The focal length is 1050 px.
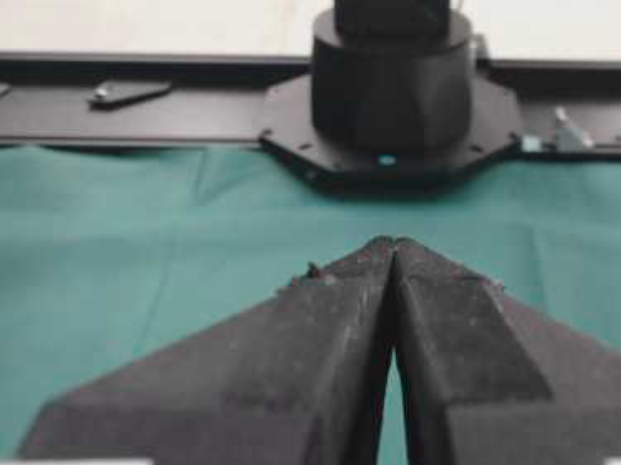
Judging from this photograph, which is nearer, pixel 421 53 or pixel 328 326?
pixel 328 326

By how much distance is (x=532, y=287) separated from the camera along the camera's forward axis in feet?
1.904

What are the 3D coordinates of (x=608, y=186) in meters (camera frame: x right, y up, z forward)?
(0.193, 0.030, 0.674)

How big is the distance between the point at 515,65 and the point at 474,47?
0.100m

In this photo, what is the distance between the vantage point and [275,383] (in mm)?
69

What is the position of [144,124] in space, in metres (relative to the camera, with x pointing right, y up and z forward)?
(-0.114, 0.074, 0.735)

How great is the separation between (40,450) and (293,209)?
0.588m

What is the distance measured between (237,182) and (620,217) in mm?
241

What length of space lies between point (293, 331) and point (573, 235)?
56.8cm

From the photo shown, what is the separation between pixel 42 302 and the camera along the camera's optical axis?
563 millimetres

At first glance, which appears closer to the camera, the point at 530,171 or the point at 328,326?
the point at 328,326

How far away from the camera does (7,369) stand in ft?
1.697

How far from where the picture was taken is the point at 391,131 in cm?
66.9

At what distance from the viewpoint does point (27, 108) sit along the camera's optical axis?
752mm

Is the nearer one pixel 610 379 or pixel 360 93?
pixel 610 379

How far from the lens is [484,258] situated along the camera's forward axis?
60.3 cm

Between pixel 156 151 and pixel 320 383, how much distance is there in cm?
64.5

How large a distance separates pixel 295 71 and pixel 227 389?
2.440 feet

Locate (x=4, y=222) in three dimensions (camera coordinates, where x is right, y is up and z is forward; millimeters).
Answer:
(-177, 6, 622)

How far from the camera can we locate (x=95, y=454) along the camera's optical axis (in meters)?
0.058

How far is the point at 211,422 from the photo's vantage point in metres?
0.060
